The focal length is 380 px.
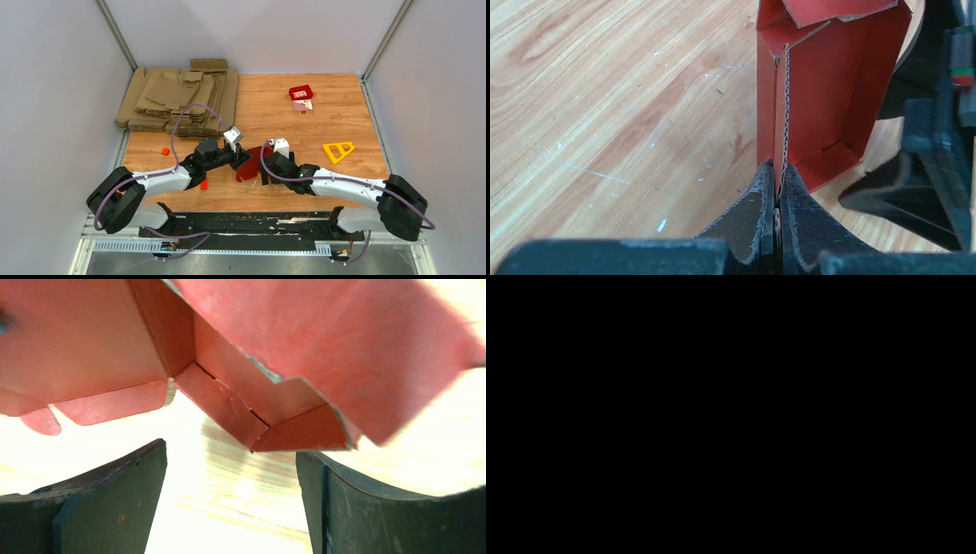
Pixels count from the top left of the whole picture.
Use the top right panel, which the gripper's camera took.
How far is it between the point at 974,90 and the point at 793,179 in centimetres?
8.1

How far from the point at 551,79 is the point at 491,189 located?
0.079 meters

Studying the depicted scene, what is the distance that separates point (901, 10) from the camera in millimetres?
174

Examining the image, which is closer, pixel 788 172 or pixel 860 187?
pixel 788 172

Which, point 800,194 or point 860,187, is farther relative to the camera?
point 860,187

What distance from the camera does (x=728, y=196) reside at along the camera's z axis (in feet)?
0.853

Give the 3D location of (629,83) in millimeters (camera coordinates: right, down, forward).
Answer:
(-73, -39, 280)

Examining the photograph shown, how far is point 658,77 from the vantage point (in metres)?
0.285

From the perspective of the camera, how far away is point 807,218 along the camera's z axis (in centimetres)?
9.0

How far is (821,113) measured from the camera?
0.240m

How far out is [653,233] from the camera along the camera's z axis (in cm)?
24.4

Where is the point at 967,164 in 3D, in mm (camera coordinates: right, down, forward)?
(98, 11, 146)

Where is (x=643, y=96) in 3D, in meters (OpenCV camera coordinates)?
(-0.063, -0.030, 0.278)

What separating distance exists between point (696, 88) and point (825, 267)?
0.259 meters

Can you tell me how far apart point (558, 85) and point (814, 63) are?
0.582ft

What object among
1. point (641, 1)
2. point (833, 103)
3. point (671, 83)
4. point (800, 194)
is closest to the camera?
point (800, 194)

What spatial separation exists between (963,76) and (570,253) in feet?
0.483

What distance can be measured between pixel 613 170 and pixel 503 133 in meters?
0.070

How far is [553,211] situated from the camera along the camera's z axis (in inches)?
9.47

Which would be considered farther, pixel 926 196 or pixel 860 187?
pixel 860 187

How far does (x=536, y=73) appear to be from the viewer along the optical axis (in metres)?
0.272

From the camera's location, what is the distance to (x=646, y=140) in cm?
26.6

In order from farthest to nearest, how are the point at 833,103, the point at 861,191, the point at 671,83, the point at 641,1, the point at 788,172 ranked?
the point at 641,1, the point at 671,83, the point at 833,103, the point at 861,191, the point at 788,172
